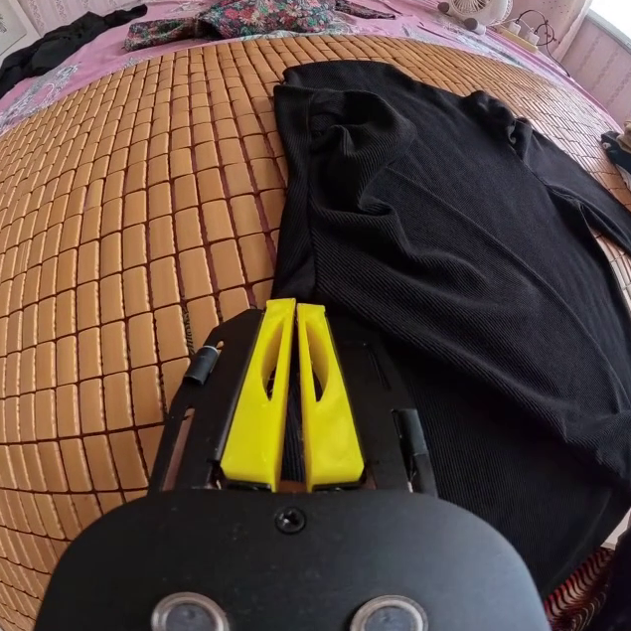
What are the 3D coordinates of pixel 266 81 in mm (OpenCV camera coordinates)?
(-65, -321, 300)

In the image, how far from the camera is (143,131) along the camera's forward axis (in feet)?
0.825

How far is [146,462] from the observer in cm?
15.7

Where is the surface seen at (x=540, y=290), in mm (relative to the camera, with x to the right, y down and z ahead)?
(221, -21, 224)

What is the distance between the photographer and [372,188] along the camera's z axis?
9.41 inches

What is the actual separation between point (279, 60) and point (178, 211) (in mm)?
341

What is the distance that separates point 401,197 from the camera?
24.0 cm

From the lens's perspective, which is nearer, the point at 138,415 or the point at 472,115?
the point at 138,415

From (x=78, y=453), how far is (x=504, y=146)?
57.2 centimetres

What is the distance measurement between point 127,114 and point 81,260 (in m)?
0.239

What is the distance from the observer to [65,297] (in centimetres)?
18.7

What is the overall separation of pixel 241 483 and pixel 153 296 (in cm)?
18.1

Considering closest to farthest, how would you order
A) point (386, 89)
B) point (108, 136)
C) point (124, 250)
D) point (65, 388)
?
point (65, 388) < point (124, 250) < point (108, 136) < point (386, 89)

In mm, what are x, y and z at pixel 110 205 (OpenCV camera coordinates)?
(-200, -106, 216)

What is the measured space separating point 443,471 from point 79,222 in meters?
0.384

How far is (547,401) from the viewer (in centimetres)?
18.6

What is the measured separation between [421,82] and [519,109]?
0.242m

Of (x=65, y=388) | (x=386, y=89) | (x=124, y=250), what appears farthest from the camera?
(x=386, y=89)

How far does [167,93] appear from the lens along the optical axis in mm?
281

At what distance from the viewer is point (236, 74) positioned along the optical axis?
0.307m

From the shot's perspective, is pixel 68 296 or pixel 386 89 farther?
pixel 386 89

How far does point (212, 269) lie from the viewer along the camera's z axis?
206 mm

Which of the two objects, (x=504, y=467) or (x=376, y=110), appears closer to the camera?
(x=504, y=467)
